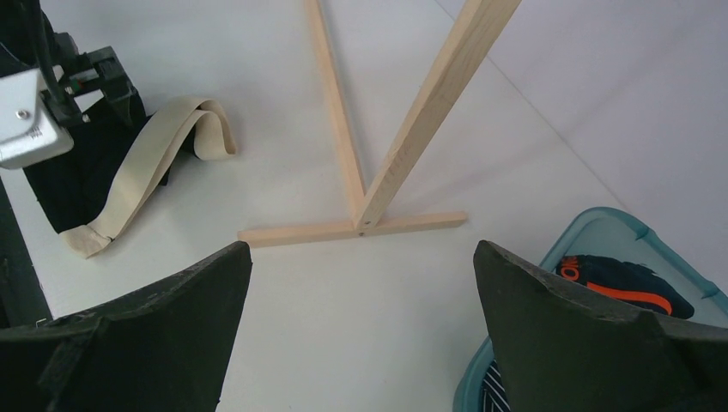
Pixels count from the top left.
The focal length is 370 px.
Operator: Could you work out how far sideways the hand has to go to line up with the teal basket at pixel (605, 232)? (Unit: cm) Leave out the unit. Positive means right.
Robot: 29.0
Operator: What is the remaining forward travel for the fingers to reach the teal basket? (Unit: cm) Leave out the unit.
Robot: 17.3
